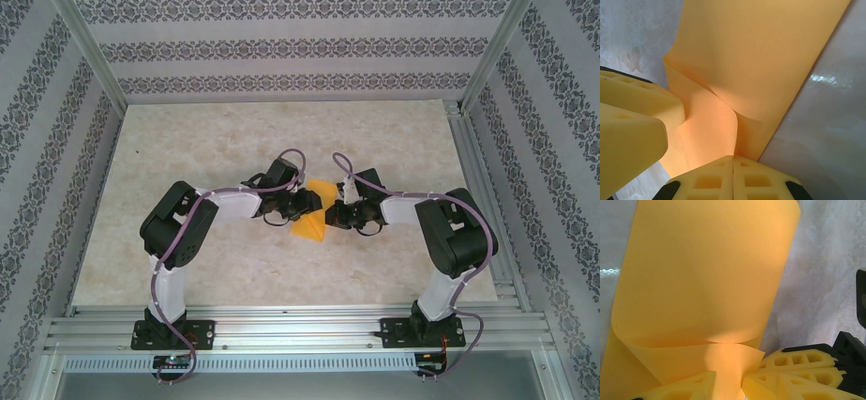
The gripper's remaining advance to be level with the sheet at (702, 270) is 2.1 cm.
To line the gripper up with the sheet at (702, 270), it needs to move 2.2 cm left.
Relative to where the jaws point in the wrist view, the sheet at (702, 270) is 5.1 cm up.
